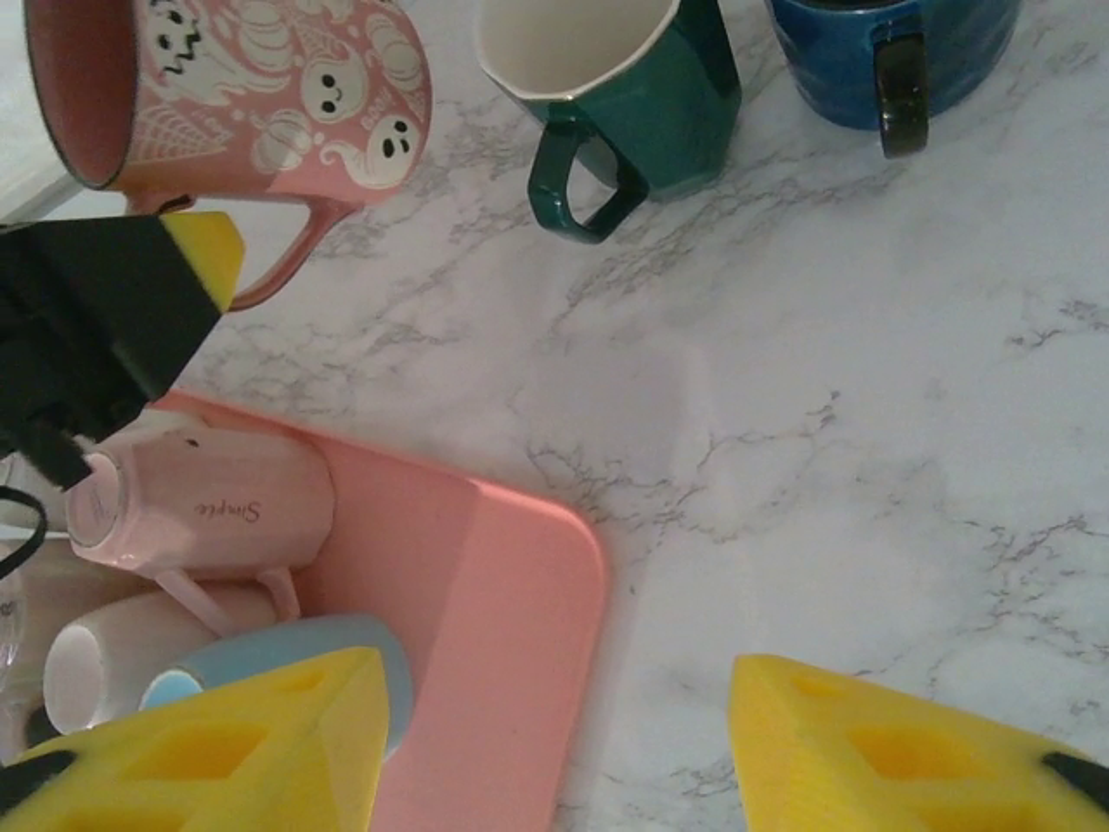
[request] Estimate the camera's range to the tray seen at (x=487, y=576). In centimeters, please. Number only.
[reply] 34.1
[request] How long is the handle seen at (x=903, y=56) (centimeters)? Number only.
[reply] 3.6
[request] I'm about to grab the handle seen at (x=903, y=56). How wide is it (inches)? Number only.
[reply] 0.6
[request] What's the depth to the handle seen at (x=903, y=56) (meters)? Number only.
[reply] 0.215
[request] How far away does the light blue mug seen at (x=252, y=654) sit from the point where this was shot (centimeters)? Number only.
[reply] 30.0
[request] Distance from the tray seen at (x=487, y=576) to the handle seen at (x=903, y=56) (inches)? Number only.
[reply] 10.7
